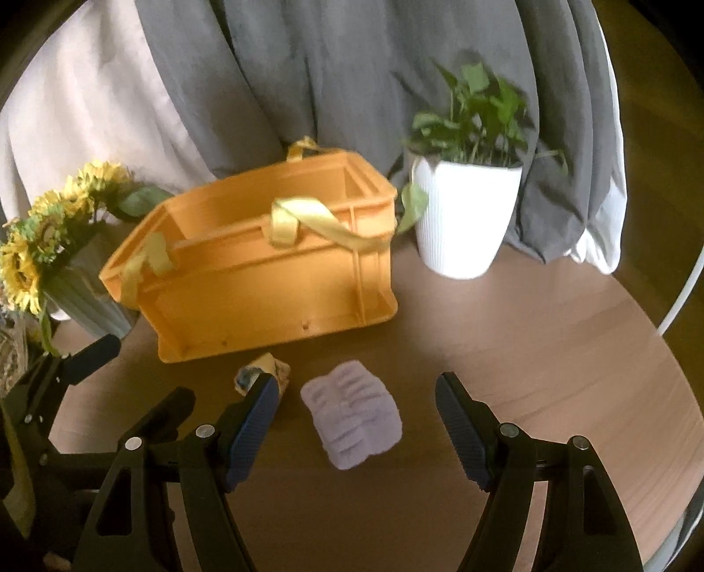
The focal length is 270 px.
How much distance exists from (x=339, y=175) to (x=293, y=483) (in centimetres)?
35.0

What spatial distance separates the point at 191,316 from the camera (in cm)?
24.0

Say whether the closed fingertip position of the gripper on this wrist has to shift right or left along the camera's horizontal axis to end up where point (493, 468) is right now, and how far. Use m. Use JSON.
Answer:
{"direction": "right", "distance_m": 0.038}

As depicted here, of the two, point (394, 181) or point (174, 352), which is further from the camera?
point (394, 181)

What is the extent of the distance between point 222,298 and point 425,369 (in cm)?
20.4

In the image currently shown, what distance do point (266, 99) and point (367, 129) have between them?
14.5cm

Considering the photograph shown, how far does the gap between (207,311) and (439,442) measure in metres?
0.245

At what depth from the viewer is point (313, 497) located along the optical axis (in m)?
0.169

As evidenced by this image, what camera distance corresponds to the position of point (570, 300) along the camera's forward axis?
0.287 metres

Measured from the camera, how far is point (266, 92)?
26.5cm

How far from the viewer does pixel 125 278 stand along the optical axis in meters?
0.170

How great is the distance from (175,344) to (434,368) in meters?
0.276

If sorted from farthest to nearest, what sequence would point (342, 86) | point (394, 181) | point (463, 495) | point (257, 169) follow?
point (394, 181) > point (257, 169) > point (342, 86) > point (463, 495)

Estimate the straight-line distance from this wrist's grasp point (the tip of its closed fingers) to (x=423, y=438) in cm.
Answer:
11.5

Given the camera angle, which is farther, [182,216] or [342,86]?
[182,216]

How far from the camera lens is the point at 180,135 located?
312mm

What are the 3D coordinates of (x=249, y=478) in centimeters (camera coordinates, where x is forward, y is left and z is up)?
(18.0, 9.0, -14.7)

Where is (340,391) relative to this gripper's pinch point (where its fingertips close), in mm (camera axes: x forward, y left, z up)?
(55, 12, -26)

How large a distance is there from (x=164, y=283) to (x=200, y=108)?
265 millimetres

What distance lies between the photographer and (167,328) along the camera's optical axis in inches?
9.40

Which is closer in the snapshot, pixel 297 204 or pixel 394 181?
pixel 297 204

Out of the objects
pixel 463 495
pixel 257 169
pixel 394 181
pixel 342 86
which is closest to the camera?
pixel 463 495

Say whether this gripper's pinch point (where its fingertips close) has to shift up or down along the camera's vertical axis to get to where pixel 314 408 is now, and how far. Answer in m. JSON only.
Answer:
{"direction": "down", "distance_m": 0.038}

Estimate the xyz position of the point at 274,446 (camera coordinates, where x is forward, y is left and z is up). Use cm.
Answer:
(20.2, 7.0, -12.3)

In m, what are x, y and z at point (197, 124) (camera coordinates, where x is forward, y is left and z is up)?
(0.310, 0.256, 0.288)

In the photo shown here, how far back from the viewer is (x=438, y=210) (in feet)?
0.888

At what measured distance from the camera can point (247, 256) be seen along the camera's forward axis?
198mm
